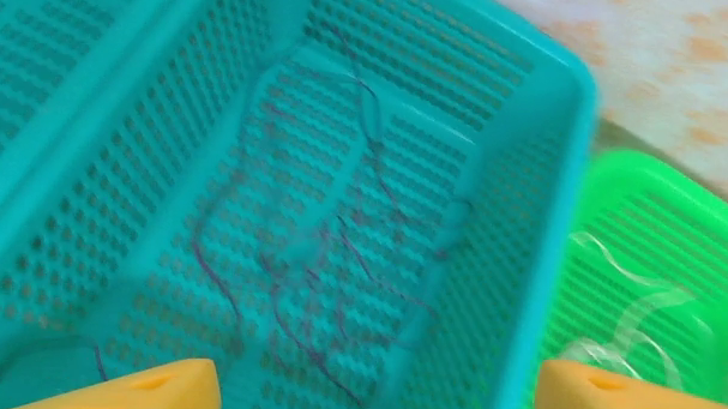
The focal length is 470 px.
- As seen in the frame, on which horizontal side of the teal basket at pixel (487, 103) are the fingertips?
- left
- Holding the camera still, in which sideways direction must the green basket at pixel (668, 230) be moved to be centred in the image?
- left
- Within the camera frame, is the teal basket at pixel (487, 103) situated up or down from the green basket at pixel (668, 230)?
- up
